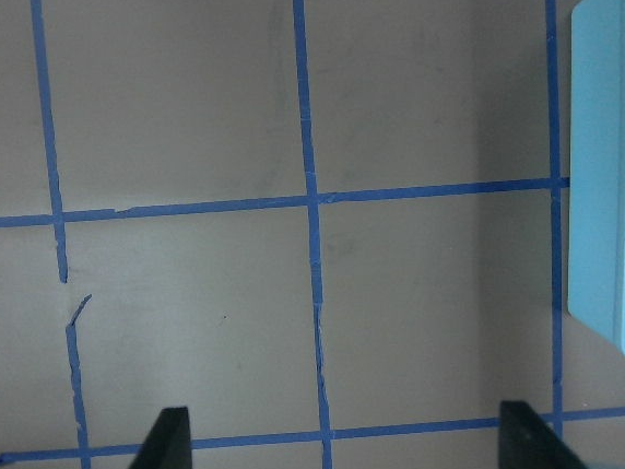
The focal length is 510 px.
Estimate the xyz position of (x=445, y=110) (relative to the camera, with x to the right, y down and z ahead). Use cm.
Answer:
(12.7, -11.9, 49.0)

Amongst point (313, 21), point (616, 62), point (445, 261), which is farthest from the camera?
point (445, 261)

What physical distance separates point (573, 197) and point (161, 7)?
432mm

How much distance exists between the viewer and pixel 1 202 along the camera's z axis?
1.590 ft

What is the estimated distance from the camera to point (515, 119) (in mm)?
493

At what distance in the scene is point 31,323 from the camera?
49.9cm

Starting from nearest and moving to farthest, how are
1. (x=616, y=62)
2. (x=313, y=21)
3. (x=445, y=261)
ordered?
(x=616, y=62) < (x=313, y=21) < (x=445, y=261)

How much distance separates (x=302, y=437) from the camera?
0.522 m

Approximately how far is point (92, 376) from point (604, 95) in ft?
1.774

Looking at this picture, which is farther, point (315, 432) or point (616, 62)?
point (315, 432)

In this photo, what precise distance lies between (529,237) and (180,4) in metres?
0.402

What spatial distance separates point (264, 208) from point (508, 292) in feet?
0.843

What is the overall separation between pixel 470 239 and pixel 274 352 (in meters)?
0.224

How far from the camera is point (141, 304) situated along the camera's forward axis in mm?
501

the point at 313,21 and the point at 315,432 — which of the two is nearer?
the point at 313,21

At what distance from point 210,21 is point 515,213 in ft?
1.135

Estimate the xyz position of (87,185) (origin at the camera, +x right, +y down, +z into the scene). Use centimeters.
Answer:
(-21.6, -4.7, 48.6)

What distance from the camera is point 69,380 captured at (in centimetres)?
50.7

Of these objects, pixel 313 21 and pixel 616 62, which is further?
pixel 313 21

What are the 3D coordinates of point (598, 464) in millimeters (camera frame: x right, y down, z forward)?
(300, 241, 537)

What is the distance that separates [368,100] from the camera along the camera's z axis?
0.486 meters

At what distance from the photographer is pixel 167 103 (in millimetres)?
479

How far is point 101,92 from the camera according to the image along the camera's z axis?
0.476m
